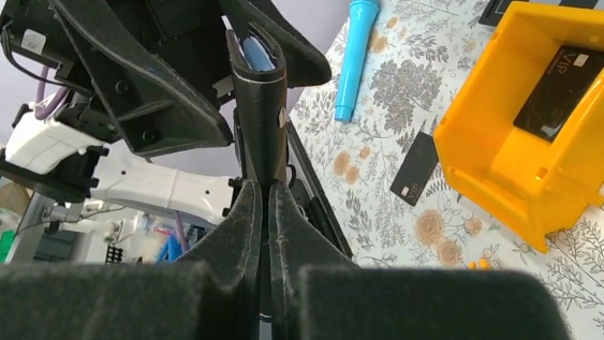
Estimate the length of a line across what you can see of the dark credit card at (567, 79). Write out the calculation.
True span ≈ 8.6 cm
Edge pixels: (533, 133), (587, 49)
Span in pixels = √((587 - 533)² + (133 - 49)²) = 100 px
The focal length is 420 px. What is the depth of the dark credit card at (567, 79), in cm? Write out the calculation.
Depth = focal length · true span / span in pixels = 420 · 8.6 / 100 = 36.1 cm
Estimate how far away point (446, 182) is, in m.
0.43
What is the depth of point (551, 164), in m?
0.29
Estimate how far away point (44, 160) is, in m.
0.49
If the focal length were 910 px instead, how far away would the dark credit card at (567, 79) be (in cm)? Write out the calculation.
Depth = focal length · true span / span in pixels = 910 · 8.6 / 100 = 78.3 cm
